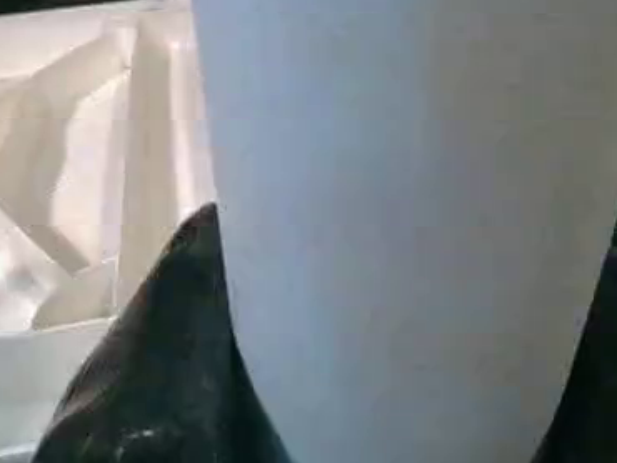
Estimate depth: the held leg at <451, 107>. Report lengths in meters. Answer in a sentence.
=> Looking through the camera, the held leg at <451, 107> is about 0.047 m away.
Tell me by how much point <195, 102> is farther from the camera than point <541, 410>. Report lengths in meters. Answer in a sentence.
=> Relative to point <541, 410>, point <195, 102> is further back by 0.355 m.
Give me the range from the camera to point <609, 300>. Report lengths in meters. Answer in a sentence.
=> Along the camera's viewing axis, point <609, 300> is 0.070 m out.
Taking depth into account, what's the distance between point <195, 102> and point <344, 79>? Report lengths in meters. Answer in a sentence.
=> From point <195, 102> to point <344, 79> it is 0.391 m.
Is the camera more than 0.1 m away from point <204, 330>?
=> no
